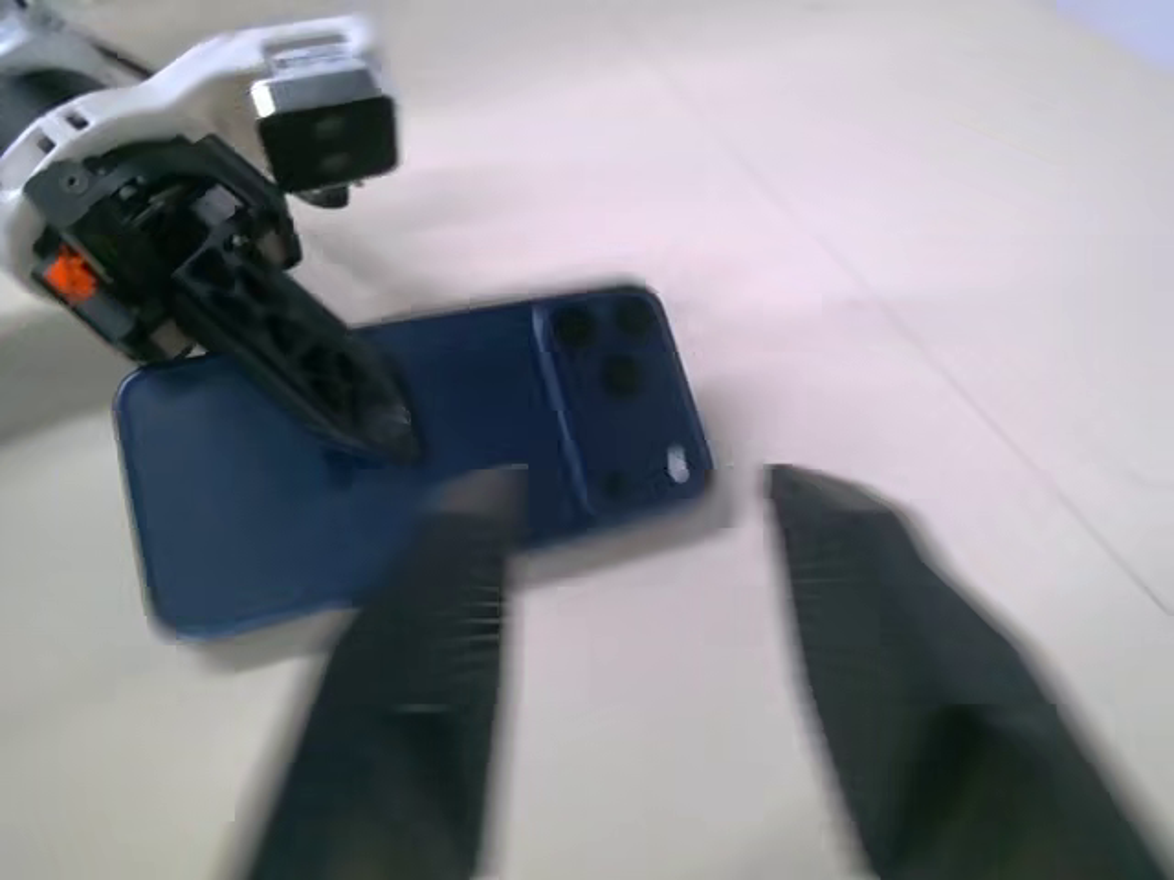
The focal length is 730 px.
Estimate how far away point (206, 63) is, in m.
0.184
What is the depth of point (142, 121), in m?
0.180
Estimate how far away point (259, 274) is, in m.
0.187
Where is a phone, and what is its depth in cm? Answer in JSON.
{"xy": [617, 462], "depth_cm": 21.8}
